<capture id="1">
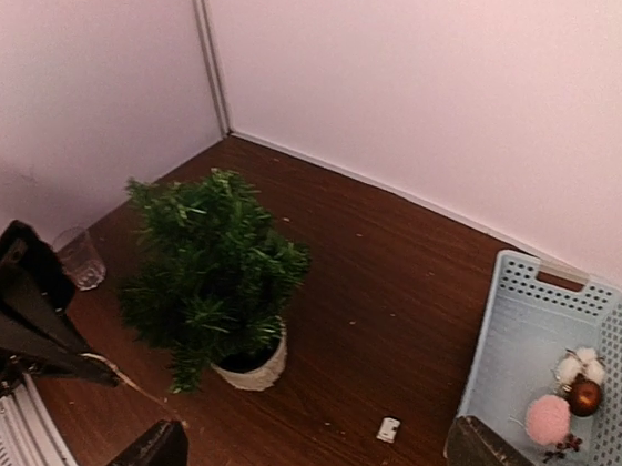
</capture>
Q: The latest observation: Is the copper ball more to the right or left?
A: right
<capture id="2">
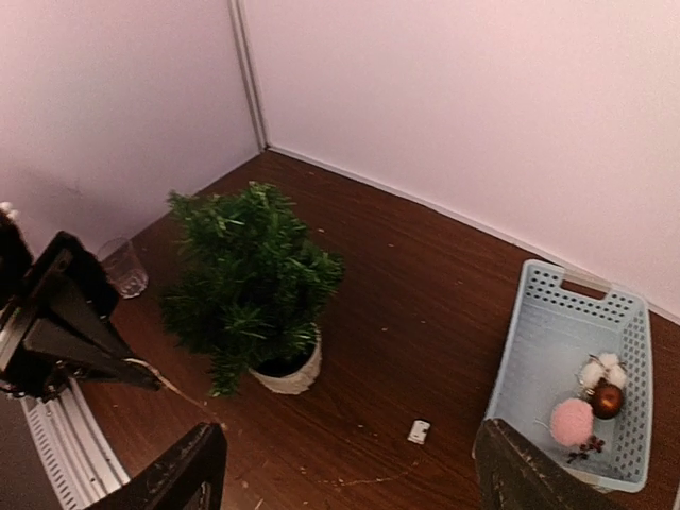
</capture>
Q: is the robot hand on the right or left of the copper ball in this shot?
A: left
